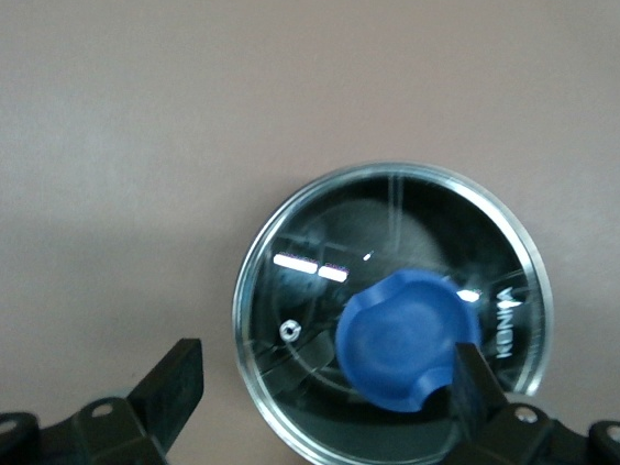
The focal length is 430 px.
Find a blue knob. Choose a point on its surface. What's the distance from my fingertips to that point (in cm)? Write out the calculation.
Where the fingertips would meet: at (328, 367), depth: about 16.4 cm
Blue knob: at (401, 339), depth: about 18.3 cm
Forward = object depth - fingertip depth = 18.3 - 16.4 = 1.9 cm
Right of the fingertips: about 3.0 cm
Down from the fingertips: about -0.5 cm
Straight-line distance = sqrt(forward^2 + right^2 + down^2) = sqrt(1.9^2 + 3.0^2 + (-0.5)^2) = 3.6 cm
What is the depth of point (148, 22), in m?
0.324
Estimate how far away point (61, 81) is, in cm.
31.8
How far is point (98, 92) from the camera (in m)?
0.318
